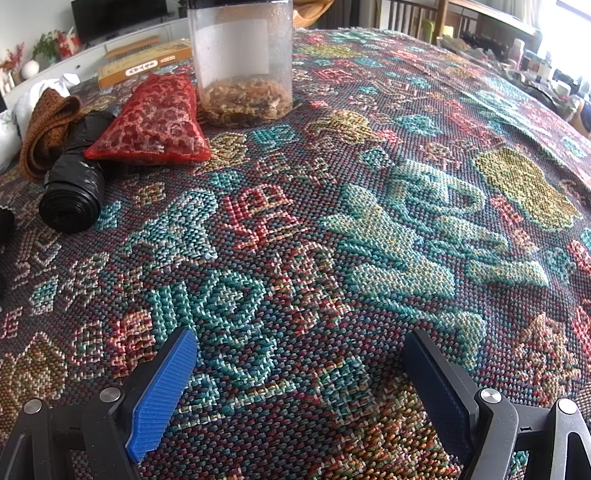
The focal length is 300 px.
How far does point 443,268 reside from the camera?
0.456ft

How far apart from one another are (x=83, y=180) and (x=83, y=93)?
1.262ft

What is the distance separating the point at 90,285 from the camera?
134 mm

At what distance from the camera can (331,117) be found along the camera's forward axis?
23.2 centimetres

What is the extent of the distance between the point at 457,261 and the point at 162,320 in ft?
0.49

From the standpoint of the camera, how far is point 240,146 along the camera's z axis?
211mm

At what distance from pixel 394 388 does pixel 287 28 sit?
0.796 feet

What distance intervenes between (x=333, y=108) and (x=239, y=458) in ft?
0.85

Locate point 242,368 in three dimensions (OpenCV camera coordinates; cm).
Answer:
(-2.1, 5.0, 10.9)

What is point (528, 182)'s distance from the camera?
0.626ft

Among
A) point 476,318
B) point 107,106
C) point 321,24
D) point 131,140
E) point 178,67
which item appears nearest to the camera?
point 476,318

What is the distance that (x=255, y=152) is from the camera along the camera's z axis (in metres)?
0.20

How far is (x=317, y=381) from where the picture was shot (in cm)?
10.6

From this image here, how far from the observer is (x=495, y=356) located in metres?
0.11

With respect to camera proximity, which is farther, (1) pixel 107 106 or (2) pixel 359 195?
(1) pixel 107 106

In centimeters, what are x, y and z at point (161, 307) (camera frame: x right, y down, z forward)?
(-6.2, 3.1, 12.7)

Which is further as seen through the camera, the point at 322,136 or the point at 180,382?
the point at 322,136

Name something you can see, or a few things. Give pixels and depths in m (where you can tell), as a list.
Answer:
- pouch (150,125): 0.174 m
- clear plastic jar (240,52)
- flat cardboard box (145,64): 0.382 m
